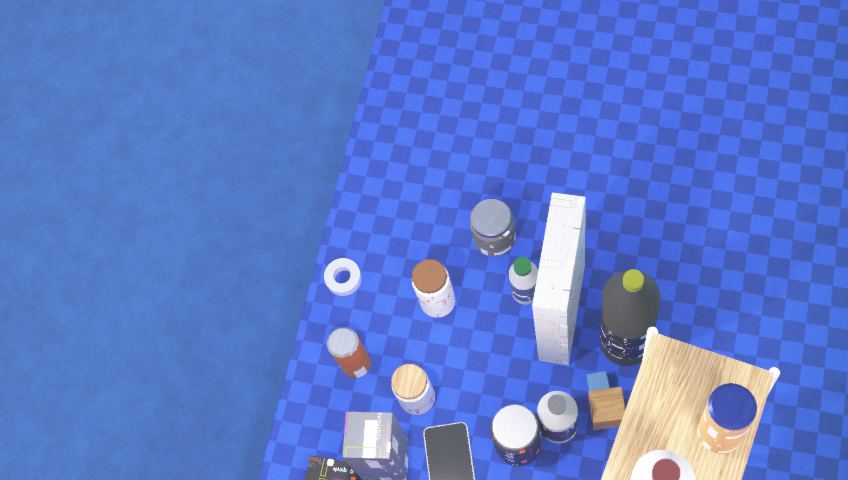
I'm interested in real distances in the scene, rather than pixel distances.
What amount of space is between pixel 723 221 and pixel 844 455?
445mm

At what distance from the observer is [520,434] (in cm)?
184.7

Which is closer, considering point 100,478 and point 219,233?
point 100,478

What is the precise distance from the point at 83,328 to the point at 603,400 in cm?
163.4

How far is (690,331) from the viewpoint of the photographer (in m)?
2.005

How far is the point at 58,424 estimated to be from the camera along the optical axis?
2.963 meters

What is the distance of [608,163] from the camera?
7.026 feet

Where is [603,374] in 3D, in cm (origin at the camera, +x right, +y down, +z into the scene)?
(30.0, 22.5, 196.2)

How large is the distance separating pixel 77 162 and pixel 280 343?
809 mm

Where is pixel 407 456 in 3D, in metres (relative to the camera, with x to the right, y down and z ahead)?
(-0.028, 0.364, 1.973)

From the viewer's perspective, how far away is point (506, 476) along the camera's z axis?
6.402 ft

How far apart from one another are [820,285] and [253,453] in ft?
4.803

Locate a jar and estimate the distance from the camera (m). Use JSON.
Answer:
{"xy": [433, 288], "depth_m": 1.946}

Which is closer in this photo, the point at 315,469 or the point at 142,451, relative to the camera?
the point at 315,469

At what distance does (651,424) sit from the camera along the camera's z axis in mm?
1431

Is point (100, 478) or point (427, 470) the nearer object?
point (427, 470)

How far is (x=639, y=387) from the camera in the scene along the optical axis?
1.449 metres

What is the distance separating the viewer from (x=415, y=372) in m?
1.919
